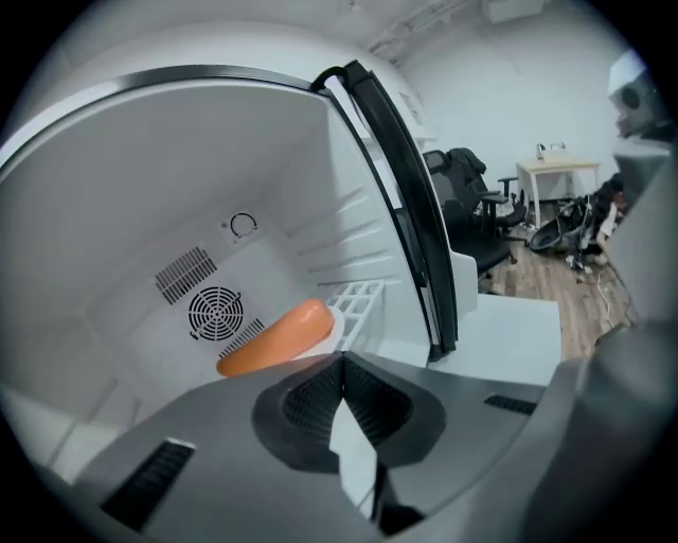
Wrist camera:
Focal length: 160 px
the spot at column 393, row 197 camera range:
18.1 cm
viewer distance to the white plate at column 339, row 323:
17.8 cm
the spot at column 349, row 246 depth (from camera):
22.9 cm
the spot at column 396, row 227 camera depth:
18.8 cm
